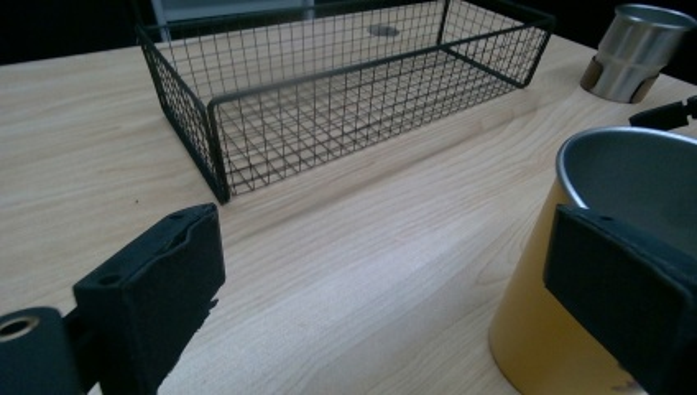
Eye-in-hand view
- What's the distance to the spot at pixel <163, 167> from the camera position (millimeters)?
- That's 277 mm.
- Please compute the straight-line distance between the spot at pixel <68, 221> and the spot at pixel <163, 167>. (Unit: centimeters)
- Roughly 7 cm in a straight line.
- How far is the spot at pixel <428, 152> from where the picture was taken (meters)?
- Maybe 0.31 m.
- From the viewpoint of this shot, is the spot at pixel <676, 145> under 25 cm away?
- yes
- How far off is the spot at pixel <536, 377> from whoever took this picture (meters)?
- Somewhere near 0.16 m.
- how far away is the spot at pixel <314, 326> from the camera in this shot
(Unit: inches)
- Depth: 8 in.
